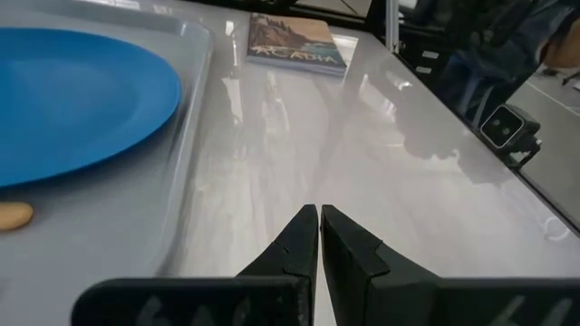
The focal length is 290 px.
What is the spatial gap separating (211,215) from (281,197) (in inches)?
2.51

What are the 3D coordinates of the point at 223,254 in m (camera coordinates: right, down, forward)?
(-0.051, 0.065, 0.216)

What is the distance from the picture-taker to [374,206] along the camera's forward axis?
0.28 metres

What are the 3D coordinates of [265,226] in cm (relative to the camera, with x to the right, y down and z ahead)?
(-2.2, 5.0, 24.1)

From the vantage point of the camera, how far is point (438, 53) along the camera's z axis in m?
0.82

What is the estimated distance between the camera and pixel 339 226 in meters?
0.09

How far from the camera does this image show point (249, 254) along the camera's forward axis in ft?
0.72

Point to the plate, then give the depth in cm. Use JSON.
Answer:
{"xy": [72, 100], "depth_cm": 28.9}

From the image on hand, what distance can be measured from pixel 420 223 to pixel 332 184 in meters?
0.09

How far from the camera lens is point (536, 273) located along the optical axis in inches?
10.47

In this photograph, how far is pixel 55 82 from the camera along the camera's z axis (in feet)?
0.99

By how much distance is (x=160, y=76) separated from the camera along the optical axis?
32.4cm

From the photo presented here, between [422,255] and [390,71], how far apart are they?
0.39 meters

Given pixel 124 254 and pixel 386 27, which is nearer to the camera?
pixel 124 254

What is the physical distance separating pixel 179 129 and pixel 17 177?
134mm

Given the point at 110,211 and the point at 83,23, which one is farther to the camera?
the point at 83,23

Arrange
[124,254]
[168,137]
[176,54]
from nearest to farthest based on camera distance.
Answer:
1. [124,254]
2. [168,137]
3. [176,54]

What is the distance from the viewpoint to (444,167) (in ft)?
1.17
